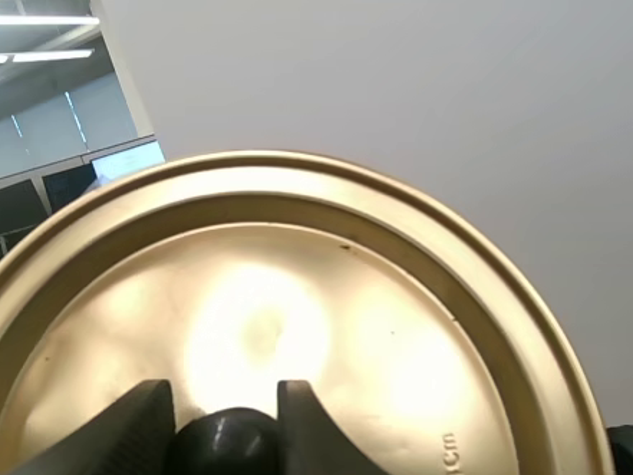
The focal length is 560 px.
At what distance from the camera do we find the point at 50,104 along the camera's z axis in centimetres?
442.9

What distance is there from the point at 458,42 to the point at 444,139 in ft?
0.301

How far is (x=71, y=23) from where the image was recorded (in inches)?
166.17

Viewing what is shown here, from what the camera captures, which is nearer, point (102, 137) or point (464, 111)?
point (464, 111)

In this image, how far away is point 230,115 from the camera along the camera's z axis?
63.6 centimetres

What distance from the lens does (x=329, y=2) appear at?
0.560 metres

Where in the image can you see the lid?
(362, 337)

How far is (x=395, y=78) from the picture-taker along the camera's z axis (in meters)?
0.565

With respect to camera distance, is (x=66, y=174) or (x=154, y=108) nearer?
(x=154, y=108)

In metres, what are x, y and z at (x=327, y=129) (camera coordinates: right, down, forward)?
(0.012, -0.115, 0.606)

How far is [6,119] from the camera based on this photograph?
4.400 metres

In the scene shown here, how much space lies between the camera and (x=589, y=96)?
0.515m

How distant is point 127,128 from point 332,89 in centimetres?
438.5

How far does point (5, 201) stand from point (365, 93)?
2327mm

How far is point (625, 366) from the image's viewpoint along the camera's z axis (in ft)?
1.928

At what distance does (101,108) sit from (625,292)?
4.562m

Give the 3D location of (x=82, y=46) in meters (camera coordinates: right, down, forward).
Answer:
(-1.815, -1.481, 4.282)

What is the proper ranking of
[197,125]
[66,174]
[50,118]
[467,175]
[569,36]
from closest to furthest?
[569,36]
[467,175]
[197,125]
[66,174]
[50,118]
